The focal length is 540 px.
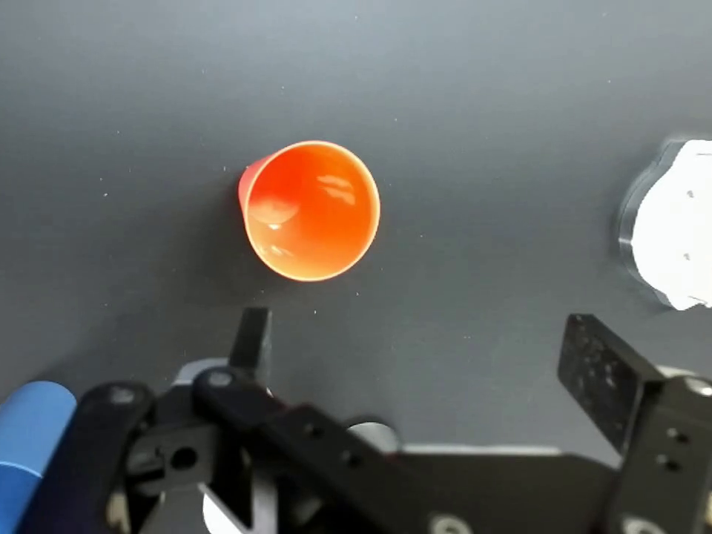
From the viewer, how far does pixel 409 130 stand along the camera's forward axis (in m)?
0.514

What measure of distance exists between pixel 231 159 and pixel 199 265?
0.324ft

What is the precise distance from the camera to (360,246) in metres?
0.366

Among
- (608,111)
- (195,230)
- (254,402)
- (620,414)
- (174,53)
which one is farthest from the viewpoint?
(608,111)

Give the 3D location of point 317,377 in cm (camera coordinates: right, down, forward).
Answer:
(-3.9, 11.0, 54.3)

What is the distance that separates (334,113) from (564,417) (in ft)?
1.461

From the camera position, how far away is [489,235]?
1.864 feet

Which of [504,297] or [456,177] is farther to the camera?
[504,297]

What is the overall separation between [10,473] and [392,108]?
0.452 m

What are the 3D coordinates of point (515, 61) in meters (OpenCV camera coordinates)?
(0.151, -0.196, 0.533)

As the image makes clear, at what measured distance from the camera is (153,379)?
48.9 centimetres

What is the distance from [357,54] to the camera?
1.581 feet

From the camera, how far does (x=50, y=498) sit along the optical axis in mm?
78

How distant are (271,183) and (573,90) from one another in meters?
0.320

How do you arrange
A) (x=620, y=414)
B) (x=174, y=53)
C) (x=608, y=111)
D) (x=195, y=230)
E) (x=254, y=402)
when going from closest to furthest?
(x=254, y=402)
(x=620, y=414)
(x=174, y=53)
(x=195, y=230)
(x=608, y=111)

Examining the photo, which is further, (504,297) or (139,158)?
(504,297)

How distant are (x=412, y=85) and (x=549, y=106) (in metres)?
0.149

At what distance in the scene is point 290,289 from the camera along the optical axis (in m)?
0.511

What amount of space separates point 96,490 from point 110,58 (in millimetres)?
422

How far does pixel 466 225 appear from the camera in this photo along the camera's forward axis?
1.827 ft

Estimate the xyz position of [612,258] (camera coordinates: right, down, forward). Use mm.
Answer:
(284, -9, 627)

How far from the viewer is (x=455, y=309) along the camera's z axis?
1.889ft

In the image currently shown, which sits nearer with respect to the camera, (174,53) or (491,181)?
(174,53)
